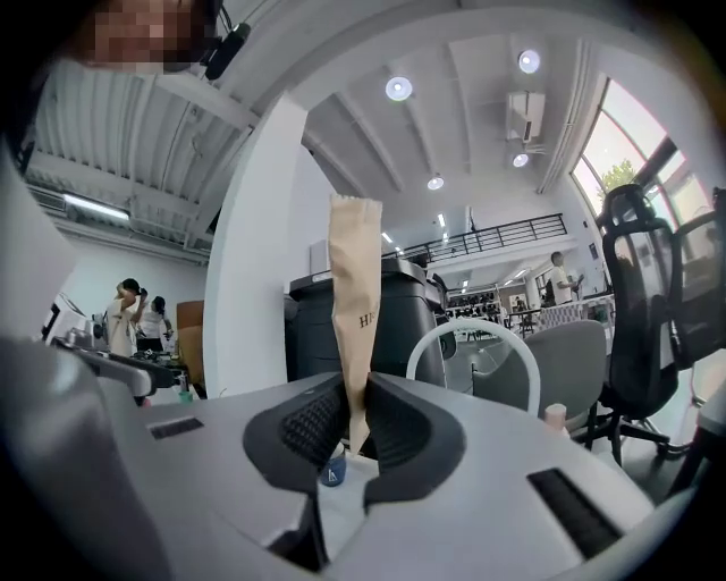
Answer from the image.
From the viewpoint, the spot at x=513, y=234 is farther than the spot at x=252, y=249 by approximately 391 centimeters.
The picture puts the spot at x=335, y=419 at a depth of 9 centimeters.
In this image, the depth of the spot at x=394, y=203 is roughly 618 centimeters.
